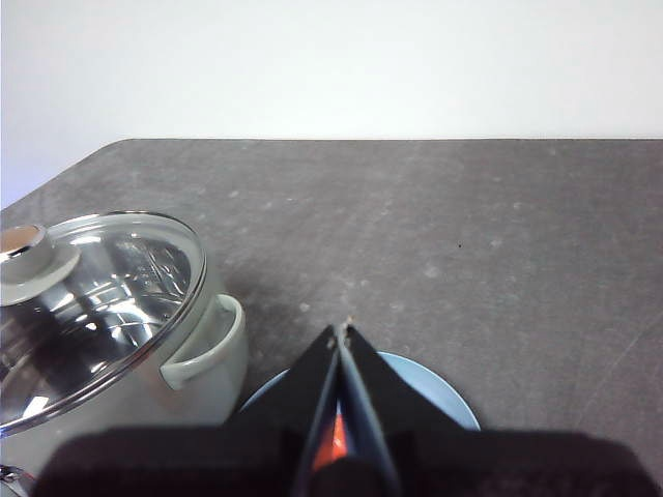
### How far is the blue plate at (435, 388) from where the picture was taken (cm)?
37.7 cm.

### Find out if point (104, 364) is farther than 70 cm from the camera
No.

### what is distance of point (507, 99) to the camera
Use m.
0.719 m.

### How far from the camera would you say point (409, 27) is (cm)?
70.5 cm.

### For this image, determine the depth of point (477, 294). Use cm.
47.9 cm.

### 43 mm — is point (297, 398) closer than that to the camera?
No.

